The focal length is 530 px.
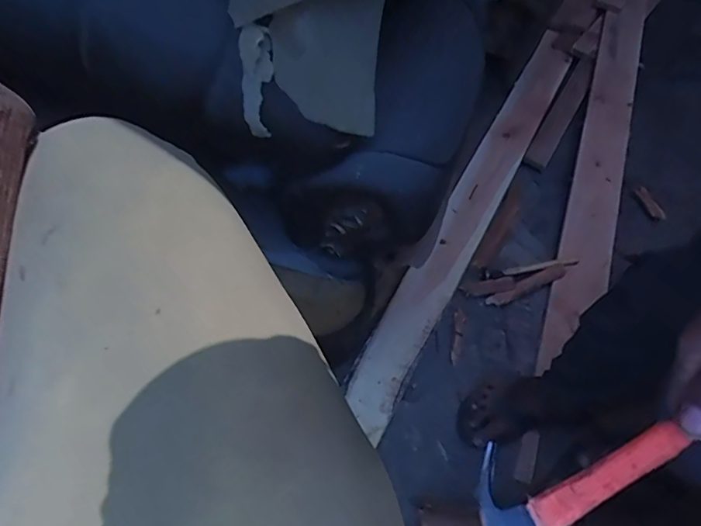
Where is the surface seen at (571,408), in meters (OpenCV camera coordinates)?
(0.411, 0.271, 0.996)

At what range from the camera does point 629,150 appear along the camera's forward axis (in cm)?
144.2

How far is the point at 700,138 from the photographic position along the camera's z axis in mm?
1497

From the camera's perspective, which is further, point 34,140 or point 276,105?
point 276,105

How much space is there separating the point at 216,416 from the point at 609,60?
1.72 meters

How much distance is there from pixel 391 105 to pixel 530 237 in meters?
0.75

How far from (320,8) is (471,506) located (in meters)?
0.82

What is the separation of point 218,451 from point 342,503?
0.09 m

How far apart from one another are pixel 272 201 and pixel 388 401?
1.570ft

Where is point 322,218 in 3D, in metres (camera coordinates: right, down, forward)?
(-0.041, -0.065, 0.782)

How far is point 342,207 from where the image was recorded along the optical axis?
74.0cm

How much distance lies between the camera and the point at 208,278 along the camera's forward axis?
0.45 metres

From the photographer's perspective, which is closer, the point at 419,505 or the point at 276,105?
the point at 276,105

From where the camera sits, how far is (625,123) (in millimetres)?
1499

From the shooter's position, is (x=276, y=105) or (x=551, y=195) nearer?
(x=276, y=105)

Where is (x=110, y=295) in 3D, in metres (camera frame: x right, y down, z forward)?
(-0.191, 0.026, 0.426)

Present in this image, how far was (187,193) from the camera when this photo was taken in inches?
19.12

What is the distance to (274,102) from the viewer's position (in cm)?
63.3

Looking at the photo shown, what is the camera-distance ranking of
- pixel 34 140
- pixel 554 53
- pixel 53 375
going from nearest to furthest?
pixel 53 375 → pixel 34 140 → pixel 554 53

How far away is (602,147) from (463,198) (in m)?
0.44

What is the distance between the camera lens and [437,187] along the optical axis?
75.0cm

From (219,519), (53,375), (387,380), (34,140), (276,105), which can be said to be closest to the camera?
(219,519)

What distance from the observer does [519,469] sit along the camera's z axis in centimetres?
97.7
